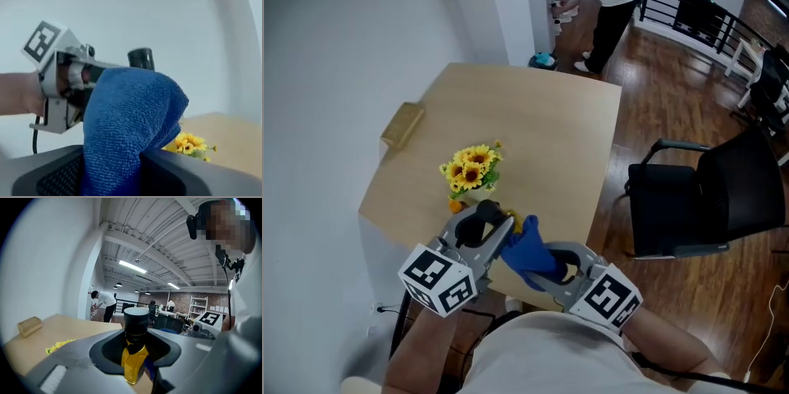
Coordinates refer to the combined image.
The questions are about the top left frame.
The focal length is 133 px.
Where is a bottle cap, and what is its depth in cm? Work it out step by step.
Location: (139, 59)
Edge pixels: (129, 61), (153, 58)
Apparent size = sqrt((153 - 129)^2 + (61 - 58)^2) = 24 px
Real size: about 3.2 cm
Depth = focal length * real size / apparent size = 133 * 3.2 / 24 = 17.7 cm
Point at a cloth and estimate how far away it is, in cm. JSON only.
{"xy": [126, 140], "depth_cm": 8.3}
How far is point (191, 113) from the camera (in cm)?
97.3
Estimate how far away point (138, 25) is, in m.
0.94
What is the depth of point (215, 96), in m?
0.98
